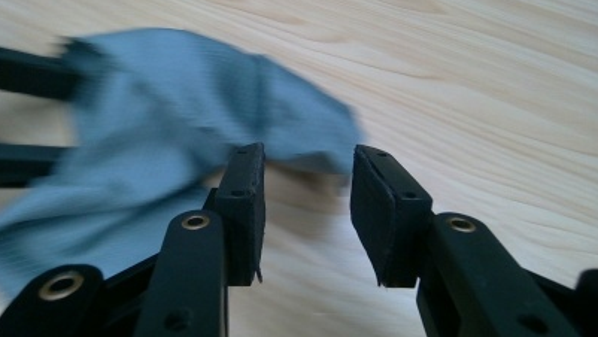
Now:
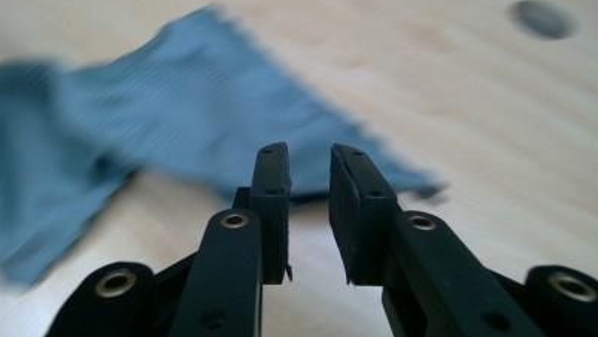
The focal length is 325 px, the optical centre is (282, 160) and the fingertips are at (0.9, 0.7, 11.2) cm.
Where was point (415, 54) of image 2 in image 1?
[400, 22]
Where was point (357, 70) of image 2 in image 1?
[339, 45]
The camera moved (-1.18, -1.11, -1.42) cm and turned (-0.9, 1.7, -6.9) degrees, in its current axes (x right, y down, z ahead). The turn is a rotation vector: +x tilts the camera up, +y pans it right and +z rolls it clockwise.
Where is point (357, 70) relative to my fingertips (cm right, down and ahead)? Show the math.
In image 1: (339, 45)
Lens distortion: small
Corrected for the turn = (339, 45) rotated by (0.9, -1.7, 6.9) degrees = (343, 47)
Parallax in y = 47 − 70 = -23 px
Pixels from centre = 47 − 160 = -113 px
Depth = (focal length × move down − pixels from centre × move ahead) / parallax = (325 × (-1.11) − (-113) × (-1.42)) / (-23) = (-360.75 − 160.46) / (-23) = -521.21 / (-23) = 22.7 cm
Right of the camera = (x − centre x) × depth / focal length = (357 − 282) × 22.7 / 325 = 5.2 cm
Down from the camera = (y − centre y) × depth / focal length = (70 − 160) × 22.7 / 325 = -6.3 cm
Offset = (right, down, depth) − fingertips = (5.2, -6.3, 22.7) − (0.9, 0.7, 11.2) = (4.3, -7.0, 11.5) cm
Would the fingertips close on that exact spot? no
